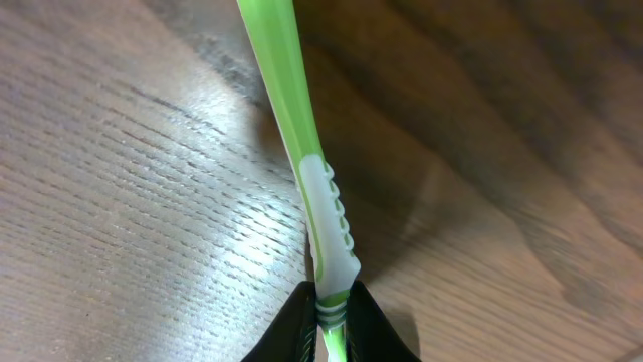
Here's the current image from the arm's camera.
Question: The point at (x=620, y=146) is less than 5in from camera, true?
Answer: yes

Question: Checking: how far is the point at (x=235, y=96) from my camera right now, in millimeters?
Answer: The camera is 71mm from the point at (x=235, y=96).

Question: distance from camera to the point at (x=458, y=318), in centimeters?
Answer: 10.7cm, roughly.

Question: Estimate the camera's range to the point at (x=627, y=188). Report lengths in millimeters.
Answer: Roughly 80mm.

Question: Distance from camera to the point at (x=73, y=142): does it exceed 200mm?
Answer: no

